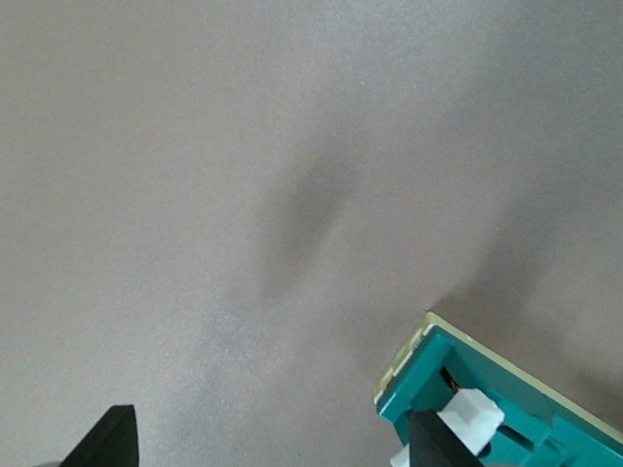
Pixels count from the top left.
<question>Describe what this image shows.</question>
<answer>A plain grey surface with soft shadows, a teal plastic object with a pale edge and a white part in the lower right corner, and two dark gripper tips at the bottom edge.</answer>
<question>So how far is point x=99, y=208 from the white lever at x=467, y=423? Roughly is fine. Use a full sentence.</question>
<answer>A string stretched from point x=99, y=208 to the white lever at x=467, y=423 would measure 18 centimeters.</answer>
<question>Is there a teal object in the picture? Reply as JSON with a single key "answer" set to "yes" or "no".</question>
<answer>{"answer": "yes"}</answer>
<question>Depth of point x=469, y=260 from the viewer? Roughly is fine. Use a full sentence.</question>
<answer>Point x=469, y=260 has a depth from the camera of 20 centimeters.</answer>
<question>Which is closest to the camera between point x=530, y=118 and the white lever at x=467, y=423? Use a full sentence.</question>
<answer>Of the white lever at x=467, y=423 and point x=530, y=118, the one nearer the lens is the white lever at x=467, y=423.</answer>
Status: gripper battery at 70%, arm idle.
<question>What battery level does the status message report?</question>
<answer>The gripper battery is at 70%.</answer>
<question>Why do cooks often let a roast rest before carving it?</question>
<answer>Resting helps the meat keep its juices when it is cut.</answer>
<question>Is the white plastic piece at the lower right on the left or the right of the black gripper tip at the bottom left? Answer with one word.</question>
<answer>Right</answer>
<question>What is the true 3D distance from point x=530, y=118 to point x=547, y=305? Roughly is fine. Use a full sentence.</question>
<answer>The Euclidean distance from point x=530, y=118 to point x=547, y=305 measures 8 centimeters.</answer>
